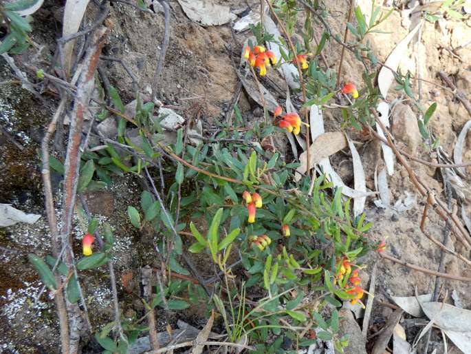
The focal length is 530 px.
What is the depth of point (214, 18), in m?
0.51
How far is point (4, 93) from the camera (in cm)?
35.6
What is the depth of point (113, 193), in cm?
38.6
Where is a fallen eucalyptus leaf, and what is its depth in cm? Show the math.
Pixel: (357, 179)
Edges: (347, 135), (361, 213)
Apparent span = √((361 - 347)² + (213 - 135)²) = 79 px
Actual span ≈ 7.6 cm
Depth = focal length · actual span / apparent span = 530 · 7.6 / 79 = 51.0 cm
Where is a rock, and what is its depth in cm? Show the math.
Pixel: (406, 128)
Edges: (399, 103), (414, 154)
Apparent span = √((414 - 399)² + (154 - 103)²) = 53 px
Actual span ≈ 5.5 cm
Depth = focal length · actual span / apparent span = 530 · 5.5 / 53 = 55.0 cm
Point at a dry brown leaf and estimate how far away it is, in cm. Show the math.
Pixel: (394, 63)
Edges: (379, 91), (420, 22)
Apparent span = √((420 - 379)² + (91 - 22)²) = 80 px
Actual span ≈ 8.9 cm
Depth = focal length · actual span / apparent span = 530 · 8.9 / 80 = 59.0 cm
